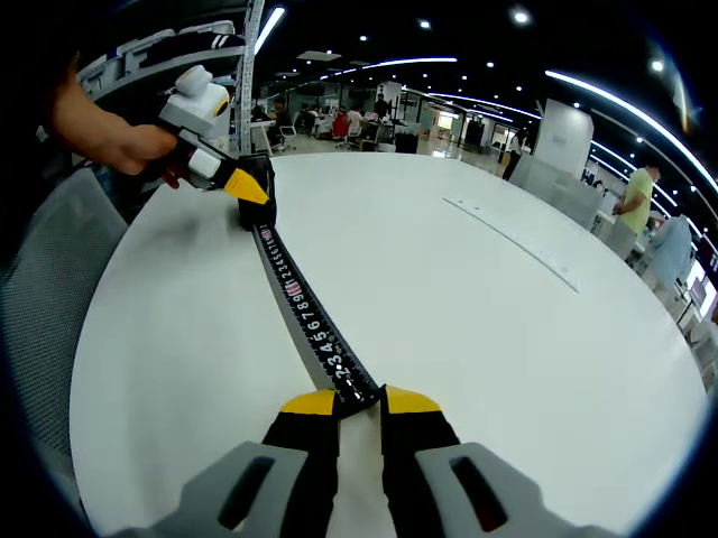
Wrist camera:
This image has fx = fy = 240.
[request] Nearer to camera: the point at (277,354), or the point at (540,155)?
Options: the point at (540,155) | the point at (277,354)
[reply] the point at (277,354)
[request] Checking: how far is the point at (502,408) from my camera right now?
Options: 21.2 centimetres | 12.3 centimetres
[reply] 12.3 centimetres
[request] Quick one: the point at (315,343) or the point at (217,173), which is farther out from the camera?
Options: the point at (315,343) | the point at (217,173)
[reply] the point at (217,173)
[request] Camera-wise, the point at (430,229) or the point at (390,243), which is closer?
Options: the point at (430,229) | the point at (390,243)
[reply] the point at (390,243)
